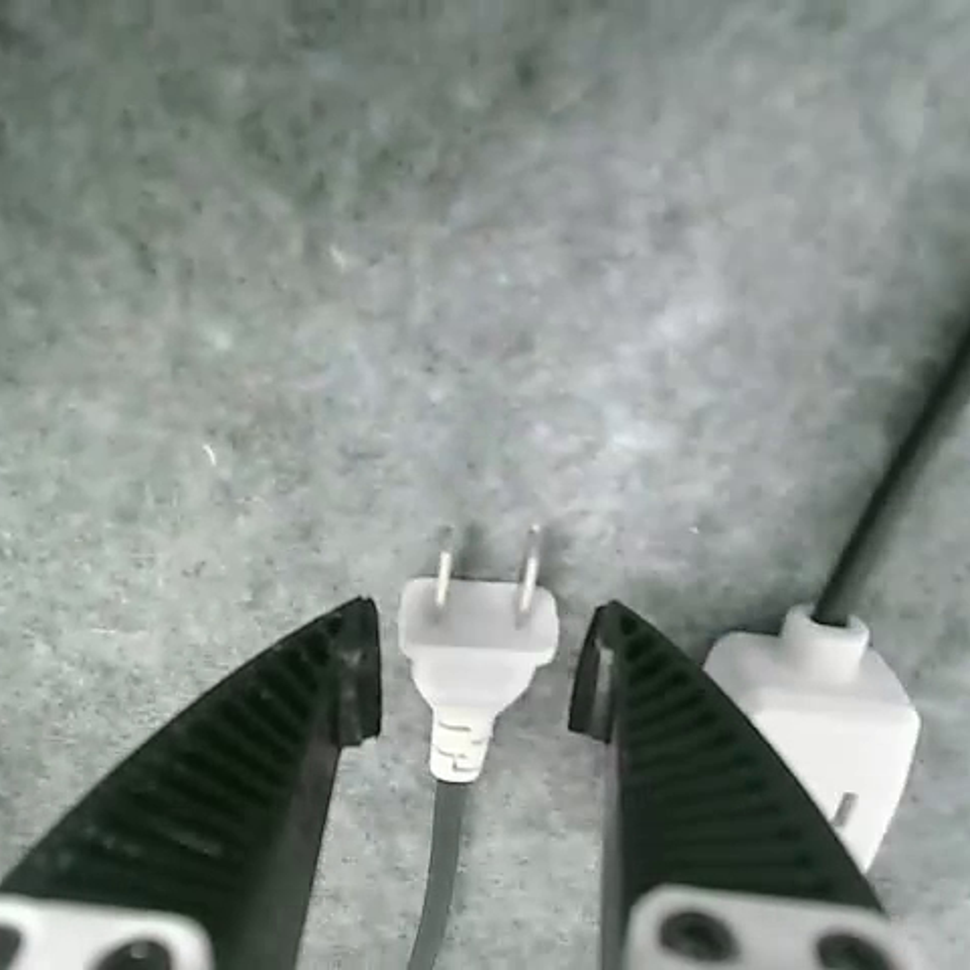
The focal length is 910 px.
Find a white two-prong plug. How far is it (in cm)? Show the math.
Pixel: (475, 637)
Edge pixels: (413, 666), (559, 635)
Size in the image = sqrt((559 - 413)^2 + (666 - 635)^2) = 149 px
Physical size: about 2.3 cm
Distance from the camera = focal length * physical size / size in the image = 910 * 2.3 / 149 = 14.0 cm
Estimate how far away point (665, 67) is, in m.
0.106
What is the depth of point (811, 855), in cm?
8.5
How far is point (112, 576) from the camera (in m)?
0.151
